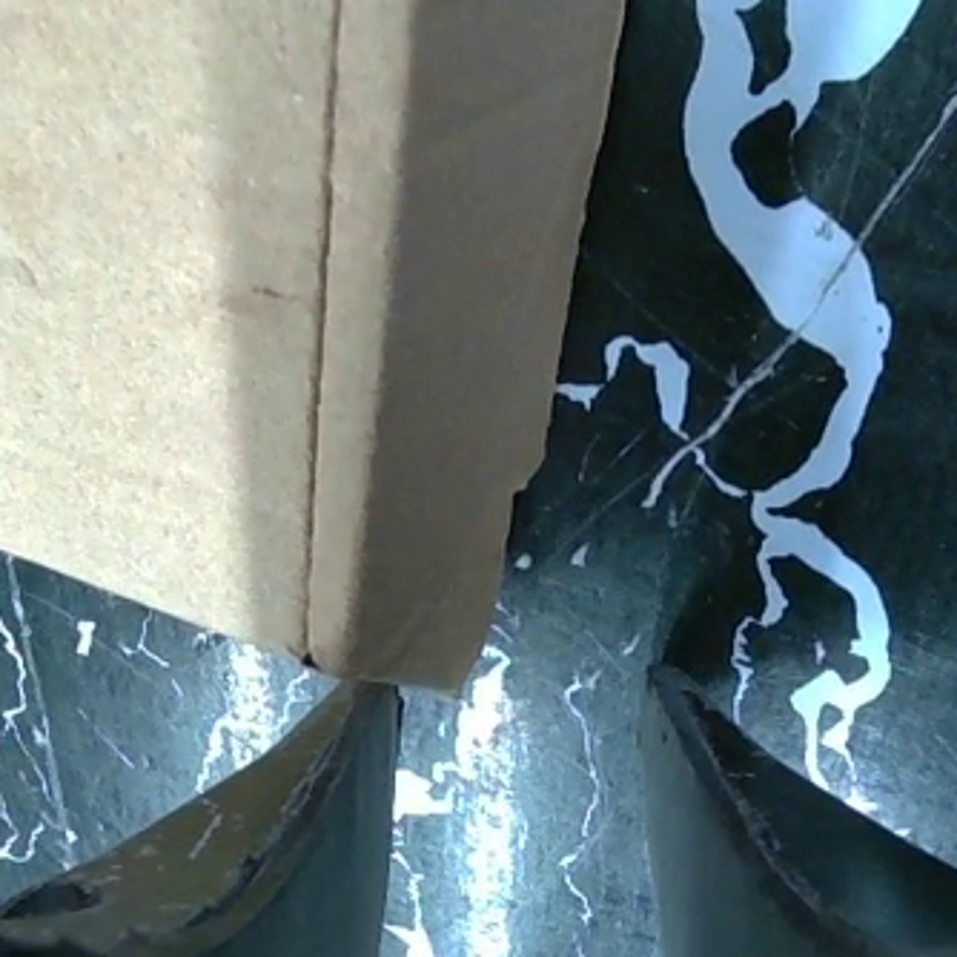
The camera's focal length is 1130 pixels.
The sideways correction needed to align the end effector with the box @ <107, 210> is 3.1 centimetres left.
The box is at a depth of 8.6 centimetres.
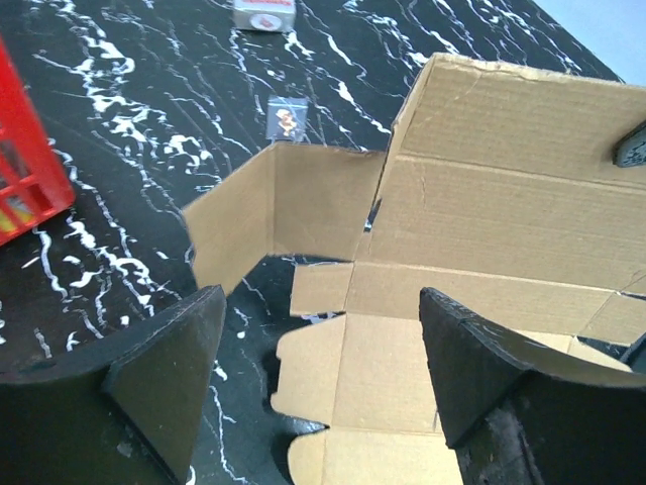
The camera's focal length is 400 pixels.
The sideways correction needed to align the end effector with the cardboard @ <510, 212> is 9.3 centimetres right.
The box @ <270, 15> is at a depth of 44.0 centimetres.
